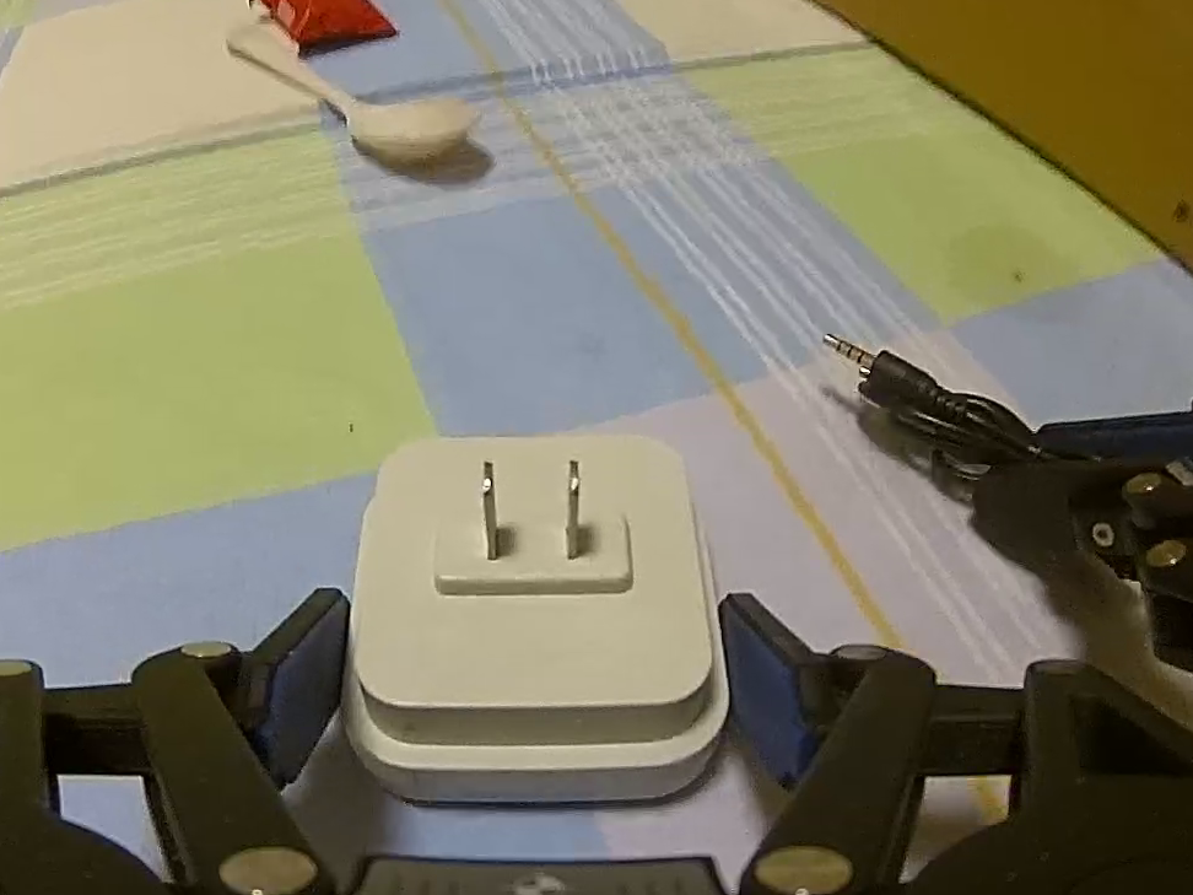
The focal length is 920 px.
The red packet at (319, 9), as compared with the brown cardboard box at (1158, 14), is found further to the left in the image.
To place the white spoon at (415, 130) at the brown cardboard box at (1158, 14), the robot would have to move it horizontally to the right in the image.
Which way the white plug adapter at (538, 602) moves to reach the brown cardboard box at (1158, 14), left or right in the image: right.
Relative to the white plug adapter at (538, 602), the white spoon at (415, 130) in camera depth is farther.
